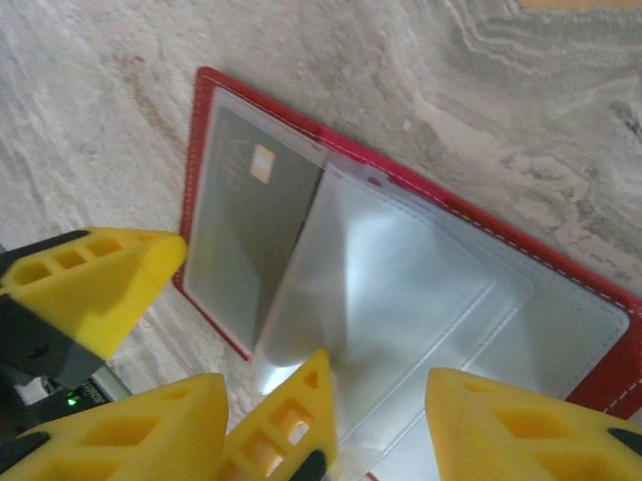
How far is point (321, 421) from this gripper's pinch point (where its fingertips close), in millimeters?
22

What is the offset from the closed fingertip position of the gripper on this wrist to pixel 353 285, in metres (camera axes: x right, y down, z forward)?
(0.008, -0.022, 0.023)

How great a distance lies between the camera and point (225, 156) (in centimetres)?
14.7

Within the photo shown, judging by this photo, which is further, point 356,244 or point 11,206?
point 11,206

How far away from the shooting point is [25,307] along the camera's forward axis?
0.129 metres

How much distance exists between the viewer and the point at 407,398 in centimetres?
12.0

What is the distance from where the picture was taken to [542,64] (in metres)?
0.083

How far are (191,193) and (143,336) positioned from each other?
0.117 metres

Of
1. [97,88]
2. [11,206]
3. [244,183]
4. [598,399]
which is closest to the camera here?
[598,399]

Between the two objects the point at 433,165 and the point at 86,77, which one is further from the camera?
the point at 86,77

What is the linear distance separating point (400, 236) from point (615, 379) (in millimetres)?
58

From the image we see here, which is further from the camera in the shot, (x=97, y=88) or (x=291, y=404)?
(x=97, y=88)

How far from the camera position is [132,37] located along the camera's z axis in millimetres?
172

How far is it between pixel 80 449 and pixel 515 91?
0.352 feet

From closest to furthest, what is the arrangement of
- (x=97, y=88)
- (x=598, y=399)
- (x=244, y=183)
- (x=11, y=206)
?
1. (x=598, y=399)
2. (x=244, y=183)
3. (x=97, y=88)
4. (x=11, y=206)

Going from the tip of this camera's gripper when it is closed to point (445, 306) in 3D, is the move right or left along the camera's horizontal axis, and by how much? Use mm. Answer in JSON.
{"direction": "right", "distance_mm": 32}

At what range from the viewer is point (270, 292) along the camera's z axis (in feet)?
0.482

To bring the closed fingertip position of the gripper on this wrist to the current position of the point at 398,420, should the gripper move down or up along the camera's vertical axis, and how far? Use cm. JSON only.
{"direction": "down", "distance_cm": 2.2}

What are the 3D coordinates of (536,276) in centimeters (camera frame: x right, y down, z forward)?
(5.0, 0.8, 9.2)

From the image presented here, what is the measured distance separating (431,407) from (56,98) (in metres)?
0.270

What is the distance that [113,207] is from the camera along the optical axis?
0.733 ft

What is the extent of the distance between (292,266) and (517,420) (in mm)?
78

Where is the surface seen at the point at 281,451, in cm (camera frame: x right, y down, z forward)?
(-1.1, 5.5, 10.2)

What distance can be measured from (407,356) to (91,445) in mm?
81

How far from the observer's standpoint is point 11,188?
0.337 metres

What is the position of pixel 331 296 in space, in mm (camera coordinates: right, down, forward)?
(3, 17, 122)

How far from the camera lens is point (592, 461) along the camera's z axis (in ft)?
0.192
